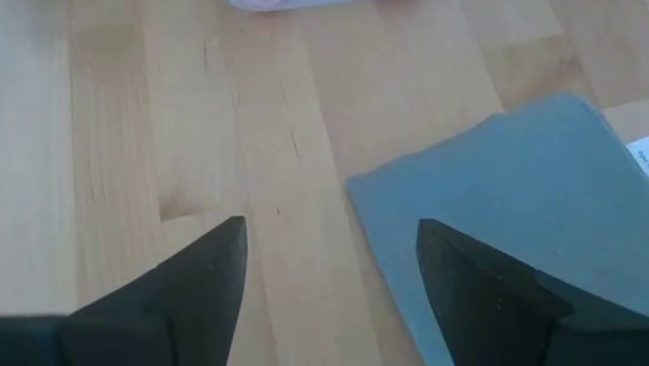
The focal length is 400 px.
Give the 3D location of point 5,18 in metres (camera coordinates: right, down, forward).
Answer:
(-0.203, -0.104, 0.234)

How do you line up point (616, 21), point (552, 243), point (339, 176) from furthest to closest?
point (616, 21) → point (339, 176) → point (552, 243)

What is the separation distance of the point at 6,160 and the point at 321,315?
191 mm

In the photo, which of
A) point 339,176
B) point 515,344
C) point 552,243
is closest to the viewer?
point 515,344

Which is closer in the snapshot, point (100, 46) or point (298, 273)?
point (298, 273)

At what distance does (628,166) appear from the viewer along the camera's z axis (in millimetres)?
179

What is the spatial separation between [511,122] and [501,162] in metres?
0.021

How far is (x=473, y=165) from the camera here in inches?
7.15

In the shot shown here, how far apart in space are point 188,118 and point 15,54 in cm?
12.4

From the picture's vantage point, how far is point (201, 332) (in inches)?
2.78

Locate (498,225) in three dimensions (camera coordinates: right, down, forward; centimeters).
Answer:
(7.5, 1.8, 17.5)

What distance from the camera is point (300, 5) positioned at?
22.1 cm

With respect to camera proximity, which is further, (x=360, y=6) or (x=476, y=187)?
(x=360, y=6)

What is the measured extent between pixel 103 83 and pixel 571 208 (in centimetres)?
24.8

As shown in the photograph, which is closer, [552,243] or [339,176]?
[552,243]

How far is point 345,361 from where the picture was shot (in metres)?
0.175

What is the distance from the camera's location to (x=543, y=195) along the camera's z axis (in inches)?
6.97

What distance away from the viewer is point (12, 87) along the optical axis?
0.721 feet

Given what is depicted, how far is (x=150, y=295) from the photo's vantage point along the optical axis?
6.3 cm

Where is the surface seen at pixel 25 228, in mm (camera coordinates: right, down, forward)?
(-157, 24, 195)

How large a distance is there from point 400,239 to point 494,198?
0.045 m

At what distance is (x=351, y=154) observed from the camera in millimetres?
203
